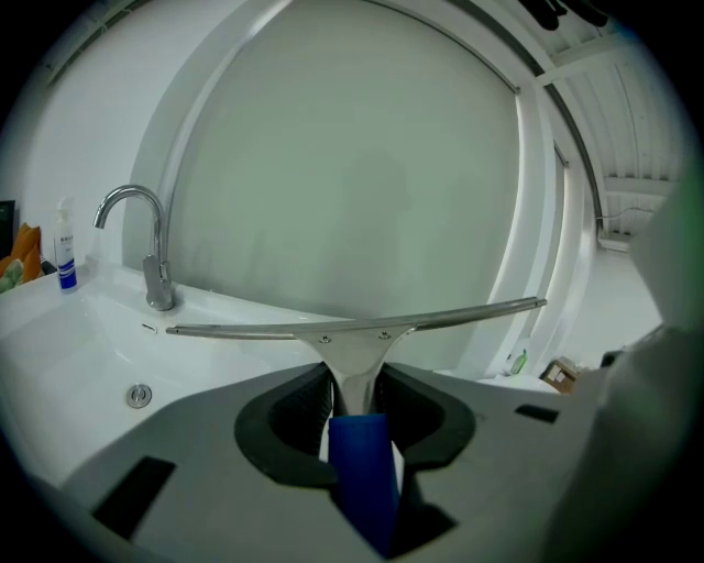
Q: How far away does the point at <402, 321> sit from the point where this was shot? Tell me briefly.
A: In camera coordinates, the point at <402, 321> has a depth of 0.115m.
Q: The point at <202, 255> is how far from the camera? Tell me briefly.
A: From the lens, the point at <202, 255> is about 0.471m away.
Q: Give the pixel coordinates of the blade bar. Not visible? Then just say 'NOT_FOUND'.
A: <352, 324>
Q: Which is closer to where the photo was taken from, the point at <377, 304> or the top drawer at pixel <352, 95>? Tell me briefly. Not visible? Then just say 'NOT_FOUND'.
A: NOT_FOUND
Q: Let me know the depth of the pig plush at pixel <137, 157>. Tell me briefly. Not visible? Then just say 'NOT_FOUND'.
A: NOT_FOUND
